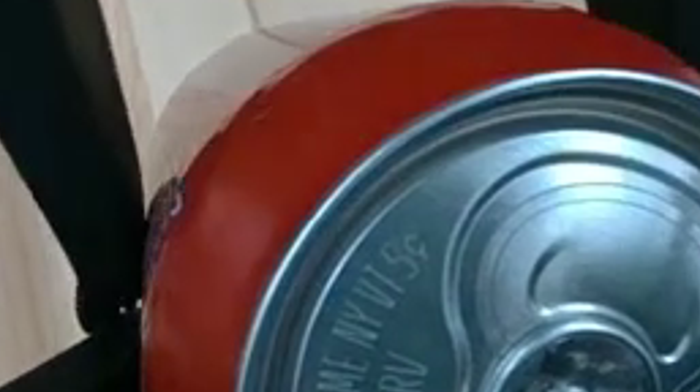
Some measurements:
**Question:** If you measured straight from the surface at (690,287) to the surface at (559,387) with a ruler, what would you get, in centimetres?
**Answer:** 1.4 cm

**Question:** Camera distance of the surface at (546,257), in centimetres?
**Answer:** 7.2 cm

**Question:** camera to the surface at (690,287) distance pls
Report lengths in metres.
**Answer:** 0.074 m

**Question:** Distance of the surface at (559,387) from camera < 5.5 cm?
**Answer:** no

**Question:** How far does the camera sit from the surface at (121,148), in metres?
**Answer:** 0.096 m

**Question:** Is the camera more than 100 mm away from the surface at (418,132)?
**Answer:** no

